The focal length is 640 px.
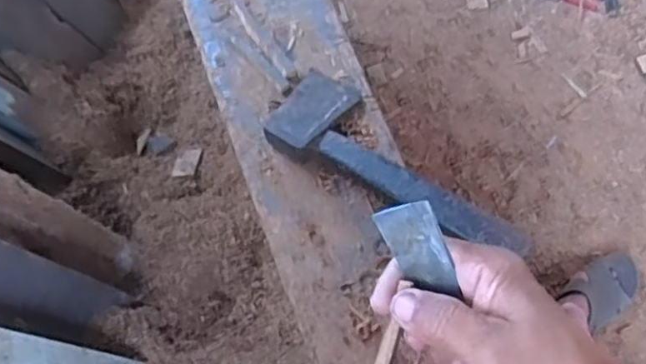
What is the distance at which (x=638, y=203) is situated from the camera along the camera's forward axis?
1272 millimetres

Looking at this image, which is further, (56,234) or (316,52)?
(56,234)

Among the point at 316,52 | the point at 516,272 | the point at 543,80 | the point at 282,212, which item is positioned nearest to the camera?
the point at 516,272

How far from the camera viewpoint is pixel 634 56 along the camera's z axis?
137.8 centimetres

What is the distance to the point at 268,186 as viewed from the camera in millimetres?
746

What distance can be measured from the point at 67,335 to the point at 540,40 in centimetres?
113.5

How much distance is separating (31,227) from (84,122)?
1.040 ft

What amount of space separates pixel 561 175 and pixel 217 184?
717 mm

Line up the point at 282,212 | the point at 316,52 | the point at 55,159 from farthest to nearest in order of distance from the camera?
the point at 55,159
the point at 316,52
the point at 282,212

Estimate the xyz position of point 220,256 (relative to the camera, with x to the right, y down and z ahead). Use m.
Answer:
(-0.183, 0.136, 1.179)

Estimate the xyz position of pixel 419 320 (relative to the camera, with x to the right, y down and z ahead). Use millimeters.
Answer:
(51, 72, 325)

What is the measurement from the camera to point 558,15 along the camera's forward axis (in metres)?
1.445

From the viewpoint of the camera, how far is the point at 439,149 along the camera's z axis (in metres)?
1.390

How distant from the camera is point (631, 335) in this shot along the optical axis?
1197 mm

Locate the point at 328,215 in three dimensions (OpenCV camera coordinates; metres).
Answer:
(0.008, 0.038, 0.720)

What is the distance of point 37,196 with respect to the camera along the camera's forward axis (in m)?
1.037

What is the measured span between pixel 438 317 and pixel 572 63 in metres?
1.246

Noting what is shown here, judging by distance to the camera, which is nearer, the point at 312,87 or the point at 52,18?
the point at 312,87

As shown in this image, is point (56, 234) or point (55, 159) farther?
point (55, 159)

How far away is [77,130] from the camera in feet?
4.187

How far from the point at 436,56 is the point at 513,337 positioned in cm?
126.1

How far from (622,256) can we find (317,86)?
82.3 cm

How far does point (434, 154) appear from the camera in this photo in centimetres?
138.7
